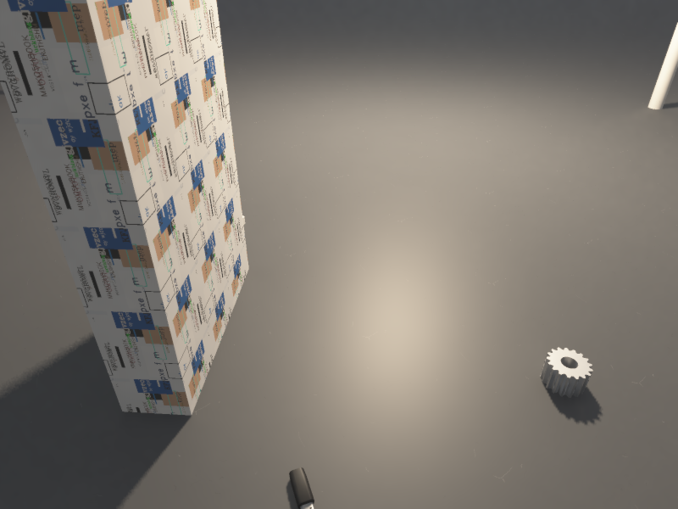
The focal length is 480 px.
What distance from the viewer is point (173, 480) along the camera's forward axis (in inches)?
12.56

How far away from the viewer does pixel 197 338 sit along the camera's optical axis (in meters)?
0.370

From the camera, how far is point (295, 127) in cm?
94.0

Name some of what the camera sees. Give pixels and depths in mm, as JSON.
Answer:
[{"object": "gear", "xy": [566, 372], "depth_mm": 372}]

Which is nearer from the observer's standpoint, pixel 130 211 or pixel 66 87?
pixel 66 87

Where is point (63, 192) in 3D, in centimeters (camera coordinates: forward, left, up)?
(26.4, 15.3, 3.5)

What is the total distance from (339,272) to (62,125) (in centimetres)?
32.6

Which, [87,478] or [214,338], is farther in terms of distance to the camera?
[214,338]

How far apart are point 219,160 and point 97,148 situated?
16.4cm

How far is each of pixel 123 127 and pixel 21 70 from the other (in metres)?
0.050

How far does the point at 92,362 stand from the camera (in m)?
0.409

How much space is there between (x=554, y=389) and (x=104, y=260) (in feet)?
1.129

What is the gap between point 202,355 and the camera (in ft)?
1.251

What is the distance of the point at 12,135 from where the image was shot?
2.944ft

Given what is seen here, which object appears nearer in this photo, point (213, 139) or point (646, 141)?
point (213, 139)

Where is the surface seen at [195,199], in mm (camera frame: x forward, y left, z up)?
(353, 107, 41)

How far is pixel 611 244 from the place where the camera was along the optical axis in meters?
0.573

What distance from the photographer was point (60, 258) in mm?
545
